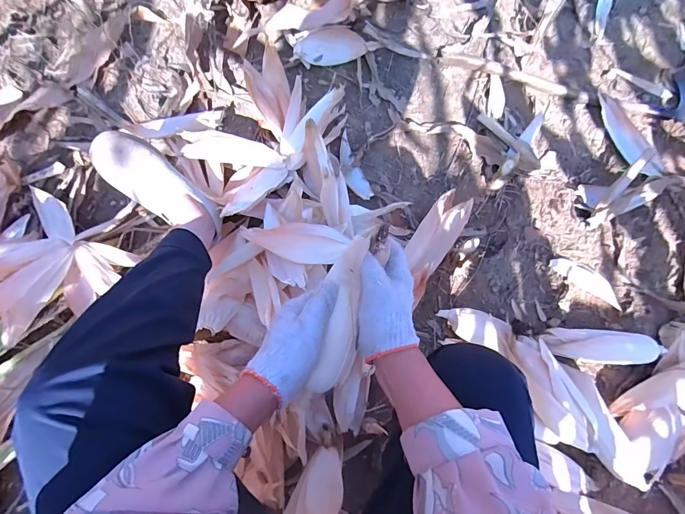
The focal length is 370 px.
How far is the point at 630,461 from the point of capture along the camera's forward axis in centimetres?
63.0

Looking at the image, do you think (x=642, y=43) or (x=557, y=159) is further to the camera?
(x=642, y=43)

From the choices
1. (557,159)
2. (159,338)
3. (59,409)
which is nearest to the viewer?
(59,409)

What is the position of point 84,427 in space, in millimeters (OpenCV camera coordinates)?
(-225, 148, 323)

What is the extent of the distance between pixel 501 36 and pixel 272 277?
0.816 m

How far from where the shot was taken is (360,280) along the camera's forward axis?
0.377 m

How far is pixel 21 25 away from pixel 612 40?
4.718ft

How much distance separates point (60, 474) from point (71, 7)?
1.127 m

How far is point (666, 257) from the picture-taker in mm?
774

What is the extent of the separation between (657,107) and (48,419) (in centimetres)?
121.1

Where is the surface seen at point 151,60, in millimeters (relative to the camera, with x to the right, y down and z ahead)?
(-460, -473, 895)

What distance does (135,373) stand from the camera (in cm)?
36.2

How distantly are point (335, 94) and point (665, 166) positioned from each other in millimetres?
749

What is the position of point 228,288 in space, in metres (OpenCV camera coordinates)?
(-0.217, 0.059, 0.701)

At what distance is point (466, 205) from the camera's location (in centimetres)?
73.1

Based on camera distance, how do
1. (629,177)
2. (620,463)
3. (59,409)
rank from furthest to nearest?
(629,177), (620,463), (59,409)

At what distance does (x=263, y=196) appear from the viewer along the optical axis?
0.739 m

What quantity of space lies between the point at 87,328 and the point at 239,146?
0.483m

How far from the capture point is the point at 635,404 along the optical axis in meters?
0.662

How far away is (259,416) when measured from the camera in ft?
1.171

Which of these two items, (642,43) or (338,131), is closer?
(338,131)

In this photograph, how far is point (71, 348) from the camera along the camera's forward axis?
368mm

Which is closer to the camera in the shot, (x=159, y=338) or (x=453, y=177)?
(x=159, y=338)
